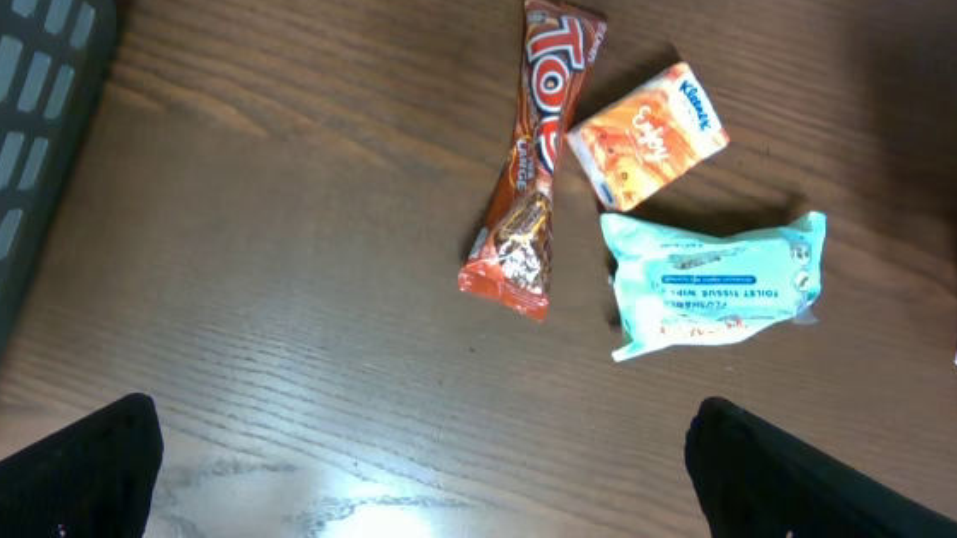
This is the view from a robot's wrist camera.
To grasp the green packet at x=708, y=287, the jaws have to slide right.
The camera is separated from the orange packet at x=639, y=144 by thirty centimetres.
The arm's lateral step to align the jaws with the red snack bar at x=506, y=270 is five centimetres to the right.
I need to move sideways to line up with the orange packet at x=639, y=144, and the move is twelve centimetres to the right.
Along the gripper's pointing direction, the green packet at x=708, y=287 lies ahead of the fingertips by eighteen centimetres.
